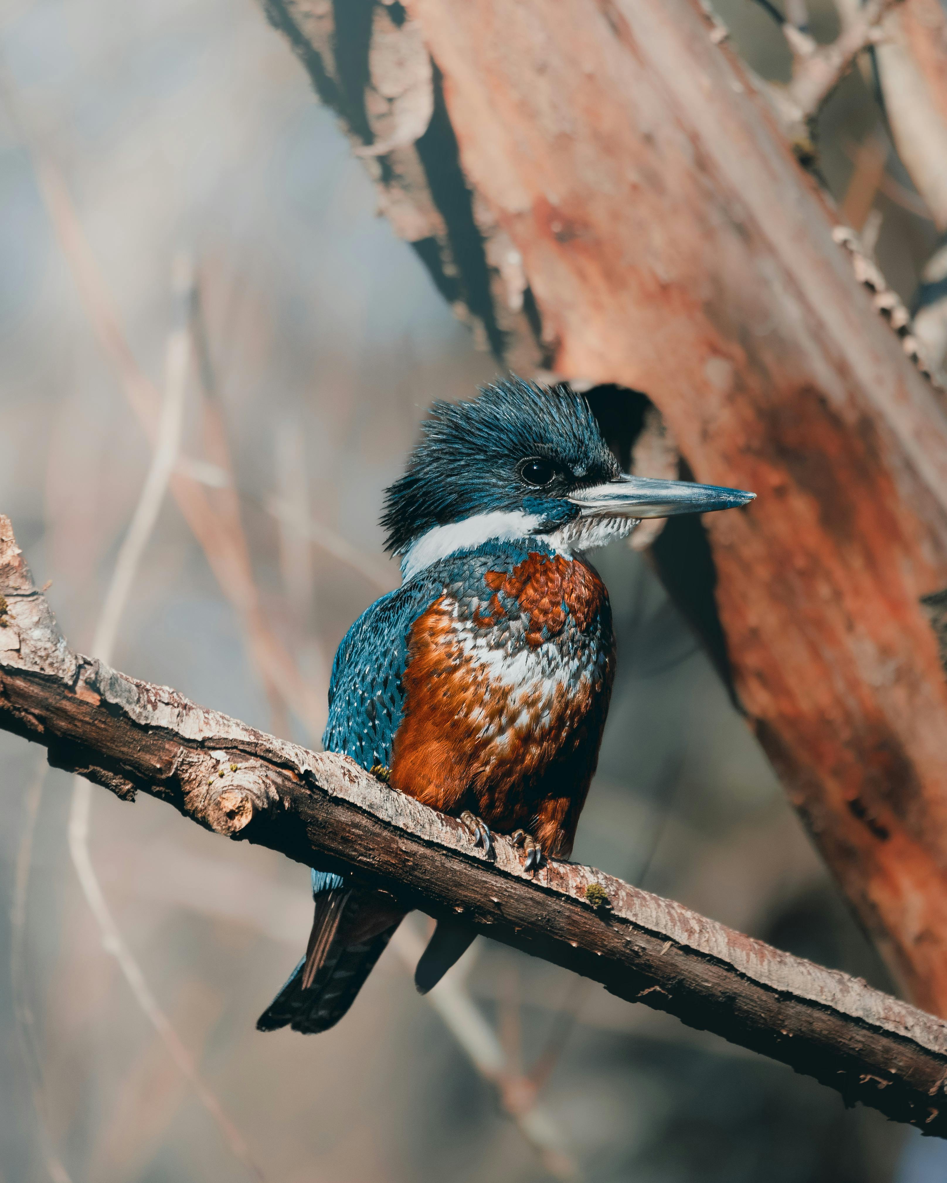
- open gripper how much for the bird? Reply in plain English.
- The estimated width of the bird is 0.118 m.
